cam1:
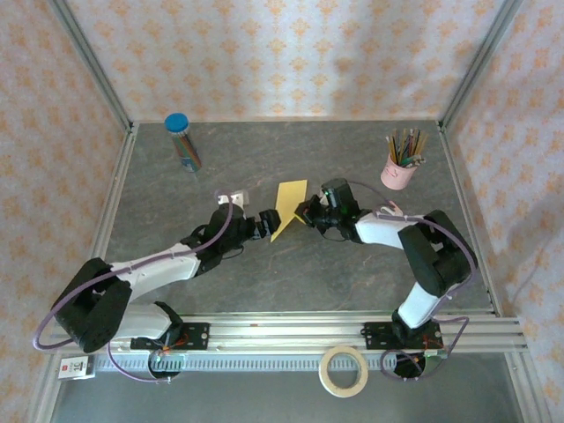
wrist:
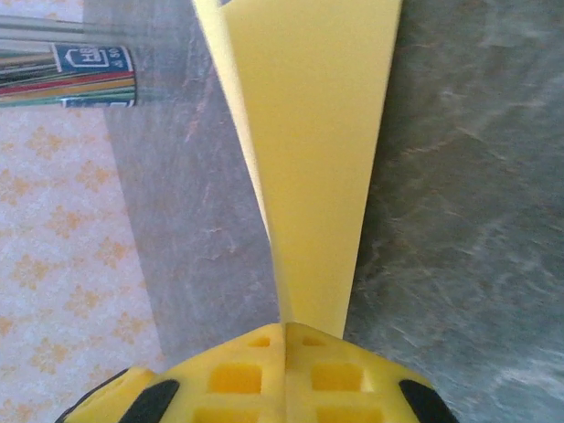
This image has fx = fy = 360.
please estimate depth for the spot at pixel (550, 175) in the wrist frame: 8.9 centimeters.
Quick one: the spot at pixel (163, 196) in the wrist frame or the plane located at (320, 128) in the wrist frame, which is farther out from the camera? The spot at pixel (163, 196) in the wrist frame.
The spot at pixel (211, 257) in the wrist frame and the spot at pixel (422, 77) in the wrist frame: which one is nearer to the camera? The spot at pixel (422, 77) in the wrist frame.
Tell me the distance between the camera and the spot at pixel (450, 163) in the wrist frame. 11.1 centimeters.
